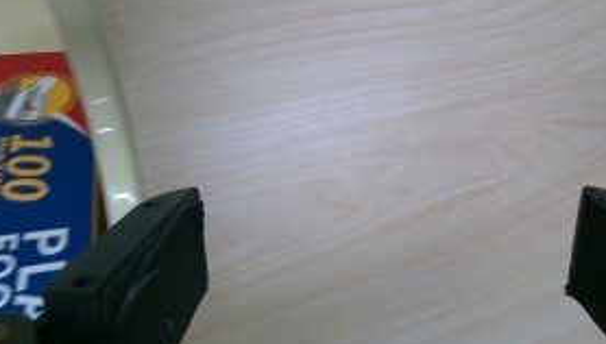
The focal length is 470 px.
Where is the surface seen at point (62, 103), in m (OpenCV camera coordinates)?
(-0.106, -0.030, 0.219)

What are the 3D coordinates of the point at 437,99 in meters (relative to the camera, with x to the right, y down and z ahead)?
(0.096, -0.052, 0.331)

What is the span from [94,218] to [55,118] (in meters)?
0.057

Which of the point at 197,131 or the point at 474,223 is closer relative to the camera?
the point at 197,131

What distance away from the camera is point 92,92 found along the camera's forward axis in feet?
0.474

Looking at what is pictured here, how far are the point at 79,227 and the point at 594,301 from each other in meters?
0.169

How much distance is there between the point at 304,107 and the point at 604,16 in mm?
270

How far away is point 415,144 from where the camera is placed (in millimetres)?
323

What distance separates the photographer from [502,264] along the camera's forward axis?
324 mm

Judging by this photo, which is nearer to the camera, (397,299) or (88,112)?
(88,112)

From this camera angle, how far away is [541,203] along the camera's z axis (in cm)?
33.7

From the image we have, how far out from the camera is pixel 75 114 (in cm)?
21.5

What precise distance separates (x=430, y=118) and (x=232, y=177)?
143 millimetres

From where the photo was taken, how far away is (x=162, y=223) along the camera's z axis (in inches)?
3.31

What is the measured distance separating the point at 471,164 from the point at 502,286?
8.9cm

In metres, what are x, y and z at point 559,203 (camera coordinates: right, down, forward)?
(0.193, 0.024, 0.340)

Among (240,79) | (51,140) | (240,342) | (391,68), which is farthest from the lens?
(391,68)

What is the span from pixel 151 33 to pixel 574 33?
1.040 ft

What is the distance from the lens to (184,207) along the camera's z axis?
0.299ft

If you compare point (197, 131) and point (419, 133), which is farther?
point (419, 133)

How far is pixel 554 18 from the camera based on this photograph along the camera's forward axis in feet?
1.186

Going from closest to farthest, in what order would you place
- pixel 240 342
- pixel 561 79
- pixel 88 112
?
pixel 88 112
pixel 240 342
pixel 561 79

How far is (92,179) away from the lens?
0.195 meters
